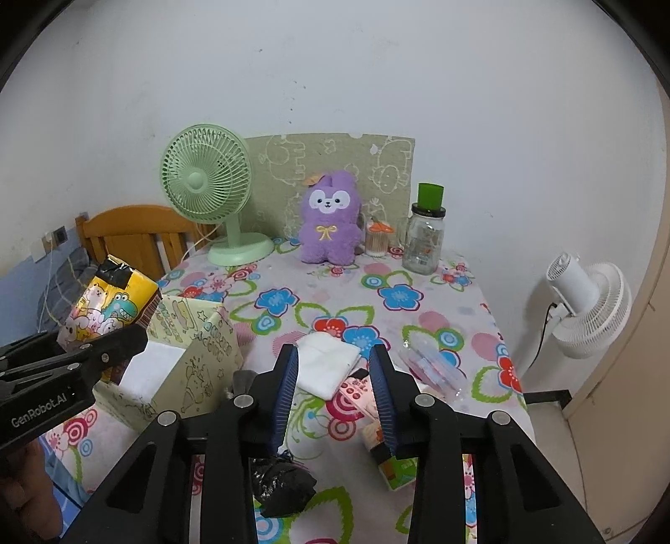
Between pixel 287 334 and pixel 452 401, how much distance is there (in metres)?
0.244

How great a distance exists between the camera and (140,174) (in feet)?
2.182

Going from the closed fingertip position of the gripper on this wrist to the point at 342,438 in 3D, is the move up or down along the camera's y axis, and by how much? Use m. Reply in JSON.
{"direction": "down", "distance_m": 0.120}

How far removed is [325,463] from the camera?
0.684 ft

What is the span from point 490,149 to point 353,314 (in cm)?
51.9

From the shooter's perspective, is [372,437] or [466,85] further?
[466,85]

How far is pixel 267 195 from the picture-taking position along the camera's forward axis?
651 millimetres

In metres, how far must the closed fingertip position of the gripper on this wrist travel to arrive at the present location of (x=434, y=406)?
0.066

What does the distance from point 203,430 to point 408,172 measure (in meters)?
0.626

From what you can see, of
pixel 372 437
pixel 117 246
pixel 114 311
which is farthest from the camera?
pixel 117 246

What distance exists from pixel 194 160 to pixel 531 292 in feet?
3.111

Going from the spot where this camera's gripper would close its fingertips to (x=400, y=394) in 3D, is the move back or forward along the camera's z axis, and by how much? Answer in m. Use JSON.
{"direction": "back", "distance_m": 0.046}

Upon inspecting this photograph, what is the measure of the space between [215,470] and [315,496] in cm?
19.6

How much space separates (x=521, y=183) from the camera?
0.492m

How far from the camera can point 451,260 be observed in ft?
1.938

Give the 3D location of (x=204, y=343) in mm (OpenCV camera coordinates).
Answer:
(-126, 56, 227)

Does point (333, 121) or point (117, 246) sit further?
point (117, 246)

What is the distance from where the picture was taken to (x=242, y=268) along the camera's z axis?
1.809 feet

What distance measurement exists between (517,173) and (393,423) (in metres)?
0.693

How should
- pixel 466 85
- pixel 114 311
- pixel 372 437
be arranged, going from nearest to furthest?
pixel 114 311 → pixel 372 437 → pixel 466 85

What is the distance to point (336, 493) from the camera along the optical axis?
18.0 centimetres

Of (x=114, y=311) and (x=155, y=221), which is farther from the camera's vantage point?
(x=155, y=221)

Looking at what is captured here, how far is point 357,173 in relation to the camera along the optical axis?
1.910 ft

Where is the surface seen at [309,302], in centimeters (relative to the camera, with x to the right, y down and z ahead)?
(-4.0, 2.8, 44.1)

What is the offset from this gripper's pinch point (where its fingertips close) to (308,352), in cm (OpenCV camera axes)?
(-3.0, 4.4, 17.8)

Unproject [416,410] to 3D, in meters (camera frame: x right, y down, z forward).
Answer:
(0.027, 0.039, 0.072)

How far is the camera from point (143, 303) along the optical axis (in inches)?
5.15
